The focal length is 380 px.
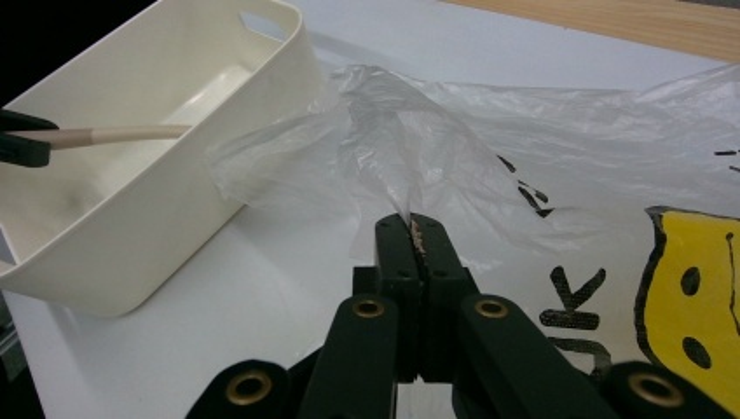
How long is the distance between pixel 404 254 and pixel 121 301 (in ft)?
0.850

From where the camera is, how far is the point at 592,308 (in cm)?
20.1

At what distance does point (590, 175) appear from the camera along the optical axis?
245 mm

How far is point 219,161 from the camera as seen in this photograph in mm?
258

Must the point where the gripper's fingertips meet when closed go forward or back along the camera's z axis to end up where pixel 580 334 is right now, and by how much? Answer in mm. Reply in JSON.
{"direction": "forward", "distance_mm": 85}

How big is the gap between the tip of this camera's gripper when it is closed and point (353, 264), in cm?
15.1

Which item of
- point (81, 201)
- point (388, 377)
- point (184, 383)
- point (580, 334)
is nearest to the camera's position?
point (388, 377)

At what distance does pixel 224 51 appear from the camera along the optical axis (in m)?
0.418

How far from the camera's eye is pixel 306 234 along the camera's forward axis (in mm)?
284

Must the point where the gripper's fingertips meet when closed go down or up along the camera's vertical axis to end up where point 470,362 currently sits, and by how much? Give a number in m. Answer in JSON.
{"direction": "down", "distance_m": 0.020}

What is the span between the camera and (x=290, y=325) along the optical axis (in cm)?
24.7

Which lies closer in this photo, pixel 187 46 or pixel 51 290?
pixel 51 290

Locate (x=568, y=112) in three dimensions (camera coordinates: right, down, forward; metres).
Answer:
(0.147, -0.072, 0.279)

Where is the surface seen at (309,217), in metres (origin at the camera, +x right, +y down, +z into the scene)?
(-0.046, 0.006, 0.291)

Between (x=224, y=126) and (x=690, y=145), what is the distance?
30.1 cm

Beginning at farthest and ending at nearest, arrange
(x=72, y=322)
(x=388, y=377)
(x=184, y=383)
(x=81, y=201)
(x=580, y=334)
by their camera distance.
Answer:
1. (x=81, y=201)
2. (x=72, y=322)
3. (x=184, y=383)
4. (x=580, y=334)
5. (x=388, y=377)

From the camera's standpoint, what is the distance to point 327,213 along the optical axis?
289 mm

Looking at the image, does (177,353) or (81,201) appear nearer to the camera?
(177,353)

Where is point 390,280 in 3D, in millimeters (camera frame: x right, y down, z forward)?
(4, 14, 77)

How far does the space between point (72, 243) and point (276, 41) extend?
23.5 cm

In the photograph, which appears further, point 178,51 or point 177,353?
point 178,51

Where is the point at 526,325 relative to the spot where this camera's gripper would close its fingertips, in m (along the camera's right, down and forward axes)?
(0.018, 0.013, -0.049)

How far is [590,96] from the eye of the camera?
0.928 ft

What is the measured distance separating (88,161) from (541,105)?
0.422 m

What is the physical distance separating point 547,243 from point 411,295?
173 millimetres

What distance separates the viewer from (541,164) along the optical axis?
25.8 centimetres

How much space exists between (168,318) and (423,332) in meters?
0.255
